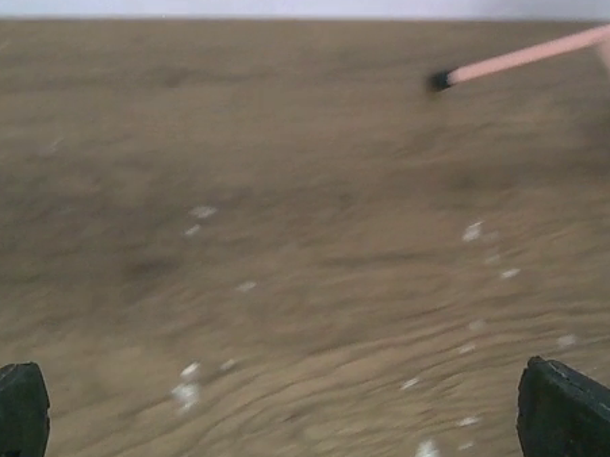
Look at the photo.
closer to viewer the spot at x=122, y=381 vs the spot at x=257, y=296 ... The spot at x=122, y=381
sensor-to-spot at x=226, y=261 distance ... 40 cm
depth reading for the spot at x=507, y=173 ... 52 cm
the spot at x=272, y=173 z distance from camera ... 45 cm
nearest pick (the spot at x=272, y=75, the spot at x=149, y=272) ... The spot at x=149, y=272
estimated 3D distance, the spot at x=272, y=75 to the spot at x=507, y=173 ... 25 cm
